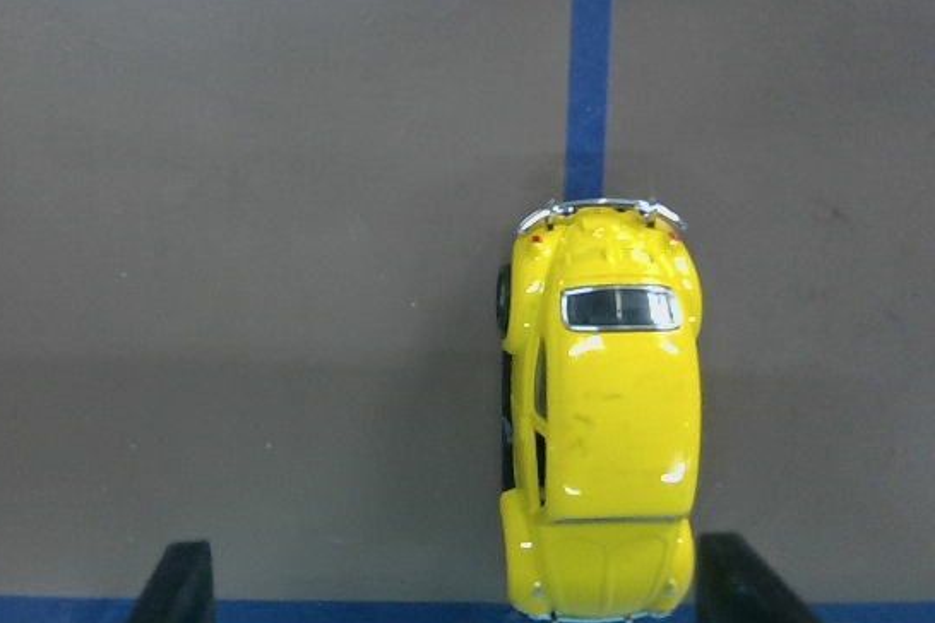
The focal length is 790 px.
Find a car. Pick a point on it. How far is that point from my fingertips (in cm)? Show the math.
Where the fingertips would meet: pixel (450, 561), depth ≈ 16.0 cm
Car: pixel (598, 290), depth ≈ 18.1 cm
Forward = object depth − fingertip depth = 18.1 − 16.0 = 2.1 cm
Right of the fingertips ≈ 3.5 cm
Down from the fingertips ≈ -5.4 cm
Straight-line distance = √(forward² + right² + down²) = √(2.1² + 3.5² + (-5.4)²) = 6.8 cm
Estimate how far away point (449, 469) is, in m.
0.219
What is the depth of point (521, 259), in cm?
19.3
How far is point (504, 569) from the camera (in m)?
0.223
